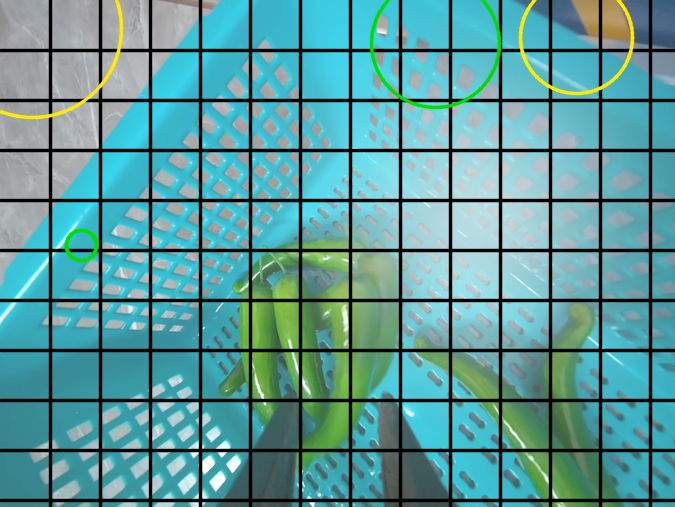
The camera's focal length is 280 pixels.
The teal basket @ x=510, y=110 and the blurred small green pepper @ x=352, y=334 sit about 4.3 inches from each other.
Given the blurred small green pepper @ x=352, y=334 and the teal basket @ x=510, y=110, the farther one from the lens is the blurred small green pepper.
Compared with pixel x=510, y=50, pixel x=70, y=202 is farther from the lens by 1.1 inches.
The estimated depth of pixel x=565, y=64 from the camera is 3.4 inches.
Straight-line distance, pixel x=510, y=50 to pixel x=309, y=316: 5.5 inches.
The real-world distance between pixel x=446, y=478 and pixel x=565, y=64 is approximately 7.7 inches.
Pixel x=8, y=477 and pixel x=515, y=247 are 10.0 inches apart.
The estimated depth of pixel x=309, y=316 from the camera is 6.4 inches.
